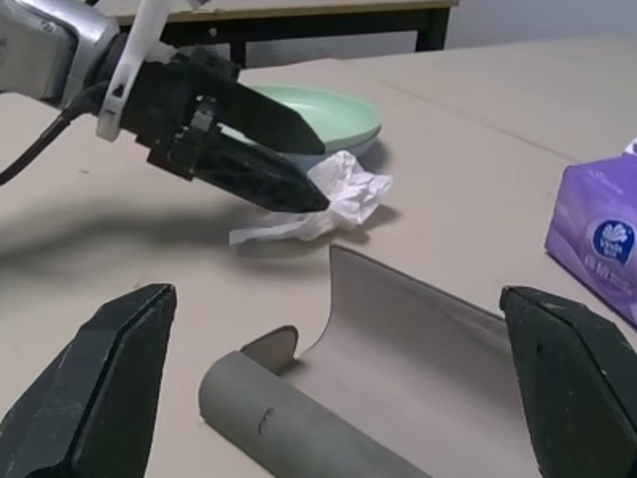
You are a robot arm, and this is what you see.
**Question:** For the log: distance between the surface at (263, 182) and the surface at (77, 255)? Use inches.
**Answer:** 4.6

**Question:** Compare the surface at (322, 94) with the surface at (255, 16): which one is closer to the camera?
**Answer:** surface at (322, 94)

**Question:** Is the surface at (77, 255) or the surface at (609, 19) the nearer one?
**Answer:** surface at (77, 255)

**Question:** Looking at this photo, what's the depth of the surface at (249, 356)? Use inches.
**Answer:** 10.0

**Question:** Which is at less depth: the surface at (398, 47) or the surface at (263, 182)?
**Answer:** surface at (263, 182)

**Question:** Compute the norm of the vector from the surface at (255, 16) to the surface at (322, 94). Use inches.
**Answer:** 28.3

